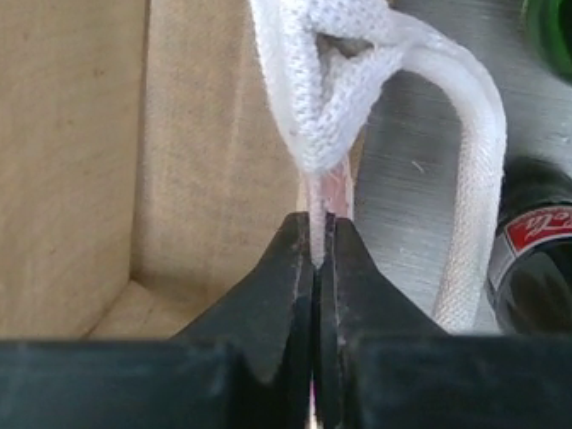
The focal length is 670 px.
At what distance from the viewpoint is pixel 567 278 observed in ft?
0.73

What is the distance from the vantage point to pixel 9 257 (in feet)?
0.94

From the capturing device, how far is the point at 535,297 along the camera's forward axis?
0.23m

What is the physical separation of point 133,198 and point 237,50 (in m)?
0.11

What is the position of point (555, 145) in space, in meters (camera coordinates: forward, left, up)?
(0.361, -0.150, 0.038)

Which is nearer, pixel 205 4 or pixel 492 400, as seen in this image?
pixel 492 400

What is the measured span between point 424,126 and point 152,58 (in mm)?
159

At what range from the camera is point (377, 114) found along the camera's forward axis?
14.94 inches

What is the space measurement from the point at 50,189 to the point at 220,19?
128mm

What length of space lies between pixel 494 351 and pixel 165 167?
370mm

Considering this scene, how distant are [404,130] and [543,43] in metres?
0.11

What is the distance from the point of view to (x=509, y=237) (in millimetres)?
259

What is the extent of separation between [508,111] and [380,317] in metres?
0.30

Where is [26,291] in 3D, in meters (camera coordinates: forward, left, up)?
(0.307, 0.115, -0.034)

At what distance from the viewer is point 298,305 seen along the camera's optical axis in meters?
0.10

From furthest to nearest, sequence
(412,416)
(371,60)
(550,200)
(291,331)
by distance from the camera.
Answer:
(550,200) > (371,60) > (291,331) > (412,416)

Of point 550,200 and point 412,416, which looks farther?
point 550,200

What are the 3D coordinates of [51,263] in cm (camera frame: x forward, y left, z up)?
(32.5, 11.0, -2.2)

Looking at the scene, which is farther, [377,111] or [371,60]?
[377,111]

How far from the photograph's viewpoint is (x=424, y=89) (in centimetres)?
37.0

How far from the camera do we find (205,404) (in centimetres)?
3.7

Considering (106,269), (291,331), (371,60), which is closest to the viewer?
(291,331)

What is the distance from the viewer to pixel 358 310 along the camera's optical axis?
3.58 inches
